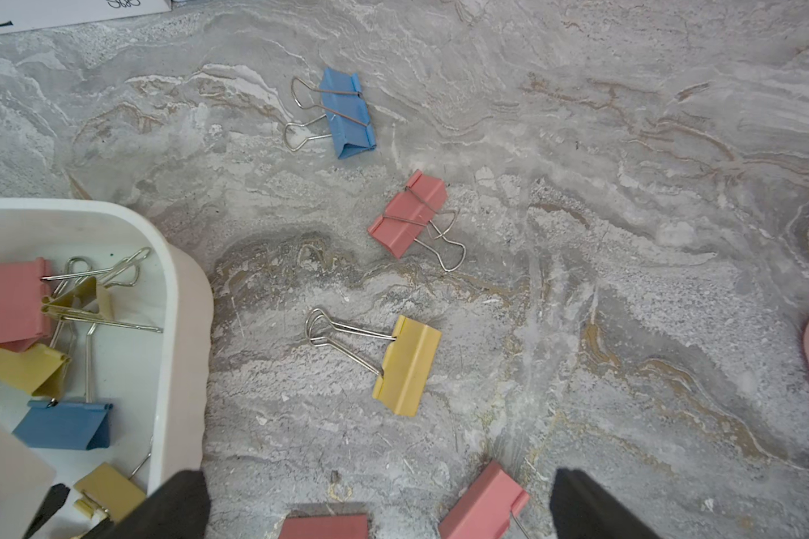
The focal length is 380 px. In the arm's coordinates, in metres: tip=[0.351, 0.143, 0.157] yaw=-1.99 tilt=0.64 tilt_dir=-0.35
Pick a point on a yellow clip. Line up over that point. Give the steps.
Yellow clip: pixel (410, 352)
Where the gripper would land: (396, 408)
Offset right in the image ≈ 0.009 m
Offset up in the image ≈ 0.029 m
Image right, in the arm's axes = (cos(yaw), sin(yaw)) = (cos(-1.99), sin(-1.99)) = (-0.407, -0.913)
Image up, in the arm's axes = (-sin(yaw), cos(yaw)) = (0.913, -0.407)
Move = offset right × image right + offset up × image up = 0.009 × (-0.407, -0.913) + 0.029 × (0.913, -0.407) = (0.023, -0.020) m
Target = tip + move = (0.351, 0.143) + (0.023, -0.020) = (0.374, 0.123) m
Length of the move = √(0.023² + (-0.020)²) = 0.030 m
Lined up before the move (within 0.02 m)? 0.030 ≥ 0.02, so no
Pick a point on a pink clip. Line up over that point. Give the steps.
Pink clip: pixel (474, 524)
Where the gripper would land: (396, 408)
Offset right in the image ≈ 0.044 m
Offset up in the image ≈ -0.060 m
Image right, in the arm's axes = (cos(yaw), sin(yaw)) = (cos(-1.99), sin(-1.99)) = (-0.407, -0.913)
Image up, in the arm's axes = (-sin(yaw), cos(yaw)) = (0.913, -0.407)
Move = offset right × image right + offset up × image up = 0.044 × (-0.407, -0.913) + (-0.060) × (0.913, -0.407) = (-0.073, -0.016) m
Target = tip + move = (0.351, 0.143) + (-0.073, -0.016) = (0.278, 0.127) m
Length of the move = √((-0.073)² + (-0.016)²) = 0.075 m
Lined up before the move (within 0.02 m)? 0.075 ≥ 0.02, so no
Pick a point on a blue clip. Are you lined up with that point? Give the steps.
Blue clip: pixel (66, 425)
Where the gripper would land: (396, 408)
Offset right in the image ≈ -0.201 m
Offset up in the image ≈ -0.013 m
Image right, in the arm's axes = (cos(yaw), sin(yaw)) = (cos(-1.99), sin(-1.99)) = (-0.407, -0.913)
Image up, in the arm's axes = (-sin(yaw), cos(yaw)) = (0.913, -0.407)
Move = offset right × image right + offset up × image up = -0.201 × (-0.407, -0.913) + (-0.013) × (0.913, -0.407) = (0.070, 0.189) m
Target = tip + move = (0.351, 0.143) + (0.070, 0.189) = (0.421, 0.332) m
Length of the move = √(0.070² + 0.189²) = 0.202 m
Lined up (within 0.02 m)? 0.202 ≥ 0.02, so no
